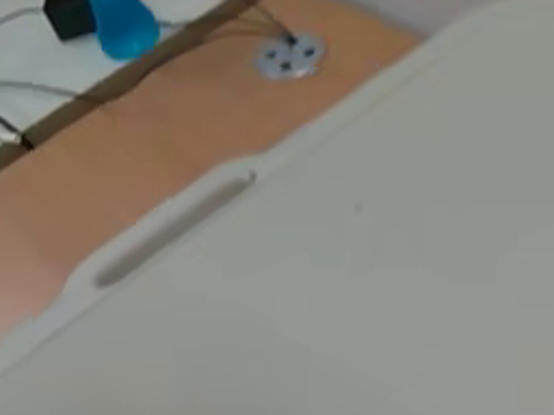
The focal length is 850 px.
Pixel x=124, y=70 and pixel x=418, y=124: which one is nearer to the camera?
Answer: Pixel x=418, y=124
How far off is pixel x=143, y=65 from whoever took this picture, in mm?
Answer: About 975 millimetres
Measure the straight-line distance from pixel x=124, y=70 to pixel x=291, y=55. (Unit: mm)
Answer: About 189 millimetres
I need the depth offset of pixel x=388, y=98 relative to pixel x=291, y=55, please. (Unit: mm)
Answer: About -447 millimetres
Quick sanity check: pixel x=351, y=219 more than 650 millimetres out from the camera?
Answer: No
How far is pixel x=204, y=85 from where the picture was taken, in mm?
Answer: About 929 millimetres
